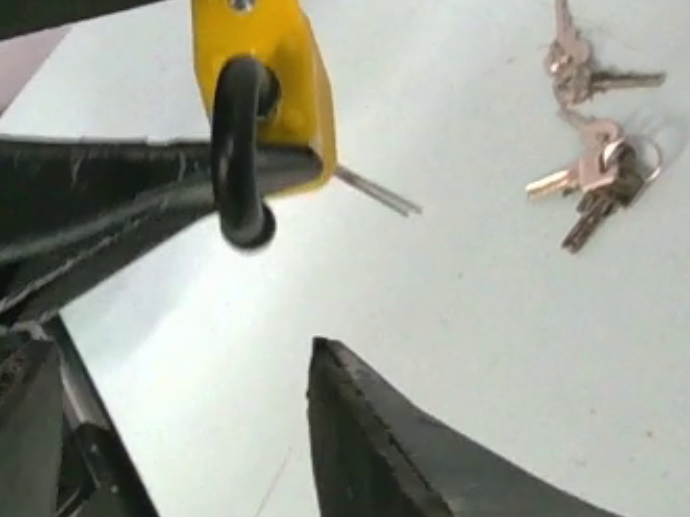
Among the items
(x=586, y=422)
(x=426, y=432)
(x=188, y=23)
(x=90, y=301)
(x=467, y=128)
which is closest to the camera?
(x=426, y=432)

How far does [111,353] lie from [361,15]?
0.237 metres

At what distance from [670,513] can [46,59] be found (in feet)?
1.951

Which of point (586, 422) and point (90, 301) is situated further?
point (90, 301)

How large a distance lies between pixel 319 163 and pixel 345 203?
0.871ft

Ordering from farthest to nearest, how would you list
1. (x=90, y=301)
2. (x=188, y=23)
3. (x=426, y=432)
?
1. (x=188, y=23)
2. (x=90, y=301)
3. (x=426, y=432)

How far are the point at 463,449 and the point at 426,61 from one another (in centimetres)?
38.3

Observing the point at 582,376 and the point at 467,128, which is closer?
the point at 582,376

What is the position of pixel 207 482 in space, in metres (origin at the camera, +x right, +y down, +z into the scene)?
(-0.068, 0.110, 0.436)

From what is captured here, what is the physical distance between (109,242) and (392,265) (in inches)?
10.06

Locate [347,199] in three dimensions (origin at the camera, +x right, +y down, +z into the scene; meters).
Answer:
(-0.001, -0.030, 0.457)

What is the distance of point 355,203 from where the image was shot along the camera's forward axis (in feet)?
1.489

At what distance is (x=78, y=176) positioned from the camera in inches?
5.66

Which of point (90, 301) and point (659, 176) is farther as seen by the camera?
point (90, 301)

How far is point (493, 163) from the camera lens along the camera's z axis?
421mm

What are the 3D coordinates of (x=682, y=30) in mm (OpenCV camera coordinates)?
(136, -94, 396)

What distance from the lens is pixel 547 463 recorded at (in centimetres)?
35.6

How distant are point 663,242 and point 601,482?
0.309 feet

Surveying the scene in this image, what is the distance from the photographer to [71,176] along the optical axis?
0.468ft

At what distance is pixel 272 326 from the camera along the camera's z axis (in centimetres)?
45.3

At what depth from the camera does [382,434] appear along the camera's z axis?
0.337ft

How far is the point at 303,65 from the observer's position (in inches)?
7.54

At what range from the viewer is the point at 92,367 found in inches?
20.14
